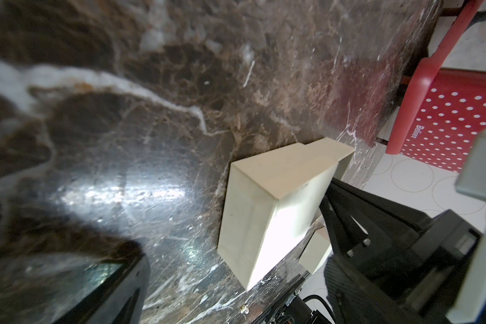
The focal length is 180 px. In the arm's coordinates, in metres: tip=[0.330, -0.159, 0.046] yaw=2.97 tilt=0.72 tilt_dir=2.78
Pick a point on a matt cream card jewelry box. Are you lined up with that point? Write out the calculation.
Matt cream card jewelry box: at (259, 202)
Spot straight below the gripper: (199, 221)
Offset right in the image ≈ 0.023 m
Offset up in the image ≈ 0.022 m
Image right, in the arm's axes = (cos(yaw), sin(yaw)) = (cos(2.97), sin(2.97)) = (-0.985, 0.171)
Image up, in the arm's axes = (-sin(yaw), cos(yaw)) = (-0.171, -0.985)
Move = offset right * image right + offset up * image up = 0.023 * (-0.985, 0.171) + 0.022 * (-0.171, -0.985) = (-0.026, -0.018) m
Target = tip + move = (0.330, -0.159) + (-0.026, -0.018) = (0.304, -0.177) m
Length of the move = sqrt((-0.026)^2 + (-0.018)^2) = 0.032 m
Lined up (within 0.02 m)? 0.032 >= 0.02, so no
